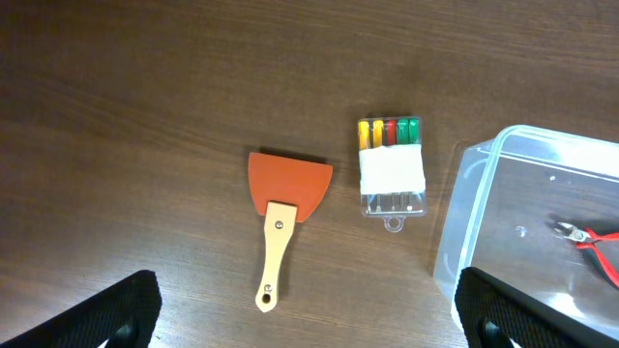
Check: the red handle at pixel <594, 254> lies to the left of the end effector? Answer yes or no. No.
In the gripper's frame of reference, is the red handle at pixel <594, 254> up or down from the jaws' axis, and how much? 6.4 in down.
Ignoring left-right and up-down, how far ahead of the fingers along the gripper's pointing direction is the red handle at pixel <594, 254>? 8.0 in.
